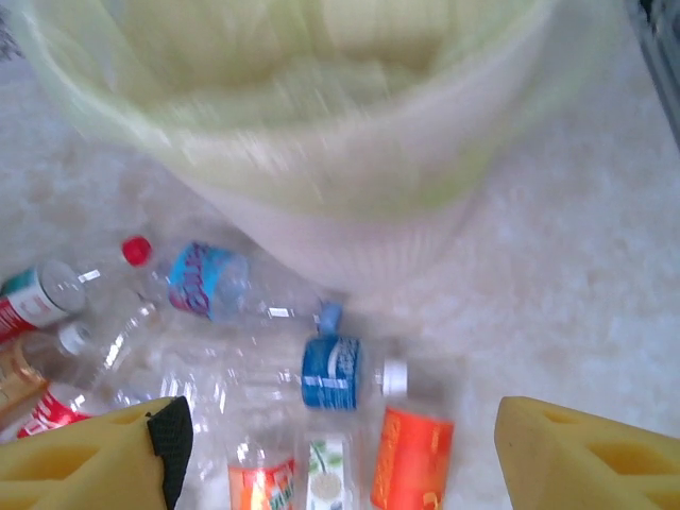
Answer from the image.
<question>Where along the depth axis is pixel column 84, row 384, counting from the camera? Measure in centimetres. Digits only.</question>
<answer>41.7</answer>
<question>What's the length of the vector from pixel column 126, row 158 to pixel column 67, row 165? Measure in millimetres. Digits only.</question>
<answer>87</answer>
